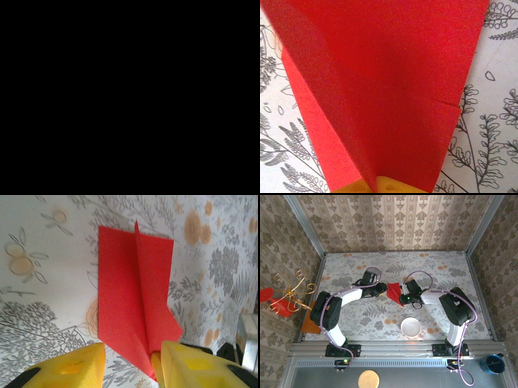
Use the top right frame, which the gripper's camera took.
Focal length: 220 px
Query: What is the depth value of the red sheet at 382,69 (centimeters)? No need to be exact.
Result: 10 centimeters
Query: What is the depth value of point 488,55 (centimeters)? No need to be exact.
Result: 9 centimeters
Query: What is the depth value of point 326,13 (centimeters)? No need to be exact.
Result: 10 centimeters
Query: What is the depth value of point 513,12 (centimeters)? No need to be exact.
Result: 8 centimeters
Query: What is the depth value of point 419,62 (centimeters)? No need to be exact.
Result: 9 centimeters
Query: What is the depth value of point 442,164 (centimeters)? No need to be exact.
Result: 9 centimeters
